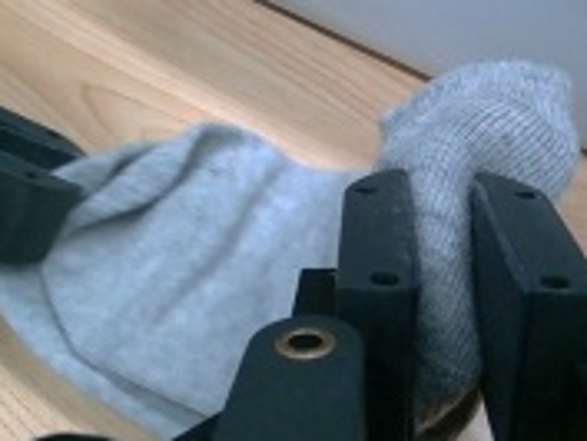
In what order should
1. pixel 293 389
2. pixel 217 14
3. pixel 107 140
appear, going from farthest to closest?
pixel 217 14 > pixel 107 140 > pixel 293 389

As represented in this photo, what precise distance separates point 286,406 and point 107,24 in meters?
0.227

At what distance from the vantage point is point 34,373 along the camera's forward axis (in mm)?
178

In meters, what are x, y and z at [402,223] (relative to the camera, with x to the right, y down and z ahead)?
(0.014, 0.000, 0.088)

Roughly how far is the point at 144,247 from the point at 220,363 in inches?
1.51

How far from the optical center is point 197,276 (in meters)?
0.176

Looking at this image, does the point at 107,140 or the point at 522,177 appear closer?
the point at 522,177

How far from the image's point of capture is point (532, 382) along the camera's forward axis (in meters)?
0.075

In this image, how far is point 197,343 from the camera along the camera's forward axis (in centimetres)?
16.6

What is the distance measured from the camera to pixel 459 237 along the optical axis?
96mm

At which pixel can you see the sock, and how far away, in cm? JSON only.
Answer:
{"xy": [210, 243], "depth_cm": 18.1}

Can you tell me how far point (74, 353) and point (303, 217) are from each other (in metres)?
0.062

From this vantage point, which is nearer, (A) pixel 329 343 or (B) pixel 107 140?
(A) pixel 329 343

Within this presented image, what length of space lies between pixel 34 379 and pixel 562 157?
132mm

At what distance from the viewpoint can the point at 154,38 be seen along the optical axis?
0.840 ft

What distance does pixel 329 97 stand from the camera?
0.750ft

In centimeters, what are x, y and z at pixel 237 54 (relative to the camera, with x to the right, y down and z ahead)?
(-1.8, -5.6, 24.6)

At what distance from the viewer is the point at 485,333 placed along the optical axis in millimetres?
88
